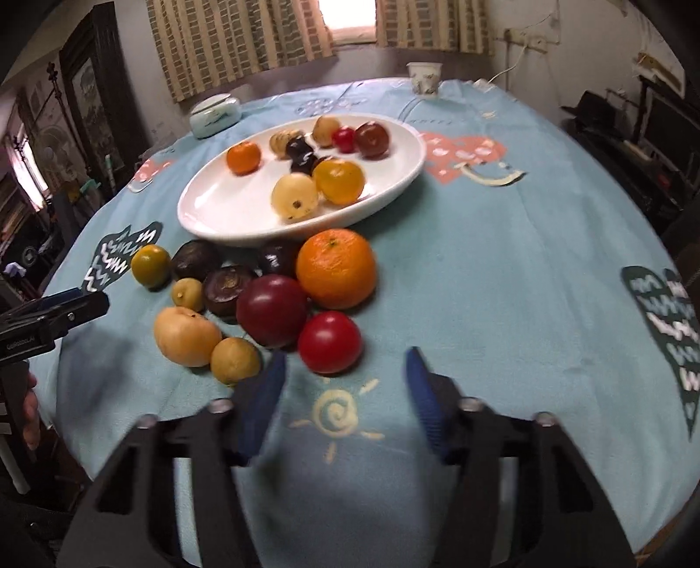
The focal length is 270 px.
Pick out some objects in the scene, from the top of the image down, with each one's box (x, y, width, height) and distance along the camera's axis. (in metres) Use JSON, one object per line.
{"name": "white paper cup", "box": [407, 62, 35, 36], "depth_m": 0.410}
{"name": "white oval plate", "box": [177, 113, 249, 133], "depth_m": 0.258}
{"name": "small yellow-brown fruit", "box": [312, 115, 30, 33], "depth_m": 0.278}
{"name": "red cherry tomato", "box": [331, 126, 24, 27], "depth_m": 0.270}
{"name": "small yellow-brown fruit", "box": [269, 129, 35, 30], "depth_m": 0.278}
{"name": "dark purple fruit", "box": [286, 135, 28, 25], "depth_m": 0.265}
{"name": "dark purple fruit", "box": [290, 152, 28, 24], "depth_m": 0.240}
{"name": "small yellow-brown fruit", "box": [271, 173, 48, 48], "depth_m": 0.193}
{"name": "dark purple fruit", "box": [171, 239, 51, 42], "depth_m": 0.183}
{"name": "dark purple fruit", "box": [257, 240, 44, 38], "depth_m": 0.164}
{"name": "dark purple fruit", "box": [203, 265, 54, 57], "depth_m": 0.161}
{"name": "small yellow-brown fruit", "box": [171, 278, 33, 34], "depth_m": 0.164}
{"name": "small yellow-brown fruit", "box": [154, 307, 68, 60], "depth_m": 0.125}
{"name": "red cherry tomato", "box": [298, 311, 65, 63], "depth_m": 0.123}
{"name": "small yellow-brown fruit", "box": [210, 337, 51, 49], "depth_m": 0.128}

